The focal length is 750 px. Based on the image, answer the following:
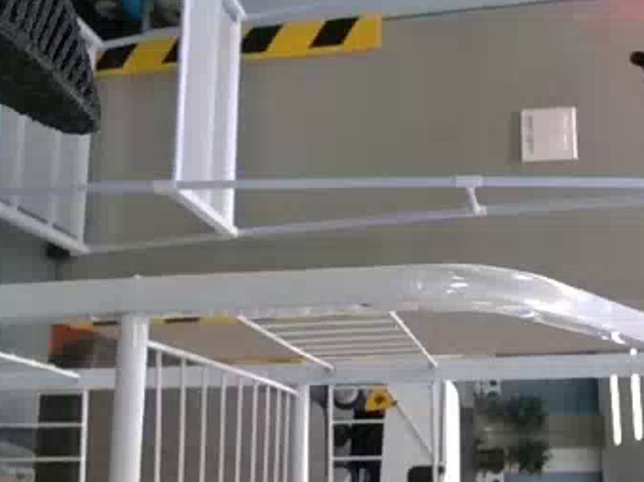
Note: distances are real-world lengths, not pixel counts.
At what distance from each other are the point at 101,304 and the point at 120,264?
5.077 feet

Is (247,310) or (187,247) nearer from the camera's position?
(247,310)

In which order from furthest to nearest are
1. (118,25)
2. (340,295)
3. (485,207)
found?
(118,25), (485,207), (340,295)

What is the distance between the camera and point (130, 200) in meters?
1.84

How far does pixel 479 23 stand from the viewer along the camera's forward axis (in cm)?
175.1

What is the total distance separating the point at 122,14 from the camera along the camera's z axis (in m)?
2.06

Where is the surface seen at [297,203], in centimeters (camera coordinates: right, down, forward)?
(-5.3, -8.1, 171.2)

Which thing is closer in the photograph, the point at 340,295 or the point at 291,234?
the point at 340,295

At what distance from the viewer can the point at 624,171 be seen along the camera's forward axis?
154.2 cm

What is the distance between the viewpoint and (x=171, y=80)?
1.91 meters

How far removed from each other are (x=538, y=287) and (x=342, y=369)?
0.862ft

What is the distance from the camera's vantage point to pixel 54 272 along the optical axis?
1.83 metres

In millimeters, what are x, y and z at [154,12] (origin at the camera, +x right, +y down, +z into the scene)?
(-434, -598, 2081)

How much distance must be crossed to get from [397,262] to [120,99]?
82.9cm

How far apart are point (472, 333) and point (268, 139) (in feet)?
2.30

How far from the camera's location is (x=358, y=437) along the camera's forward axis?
4058mm

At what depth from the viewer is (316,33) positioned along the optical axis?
184.3cm

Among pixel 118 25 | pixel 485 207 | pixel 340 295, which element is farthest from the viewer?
pixel 118 25

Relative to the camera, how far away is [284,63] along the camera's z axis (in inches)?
72.73

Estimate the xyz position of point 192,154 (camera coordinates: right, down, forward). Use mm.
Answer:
(-244, -163, 1487)

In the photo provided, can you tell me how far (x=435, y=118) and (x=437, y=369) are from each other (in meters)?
1.24

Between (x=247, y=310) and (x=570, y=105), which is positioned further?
(x=570, y=105)
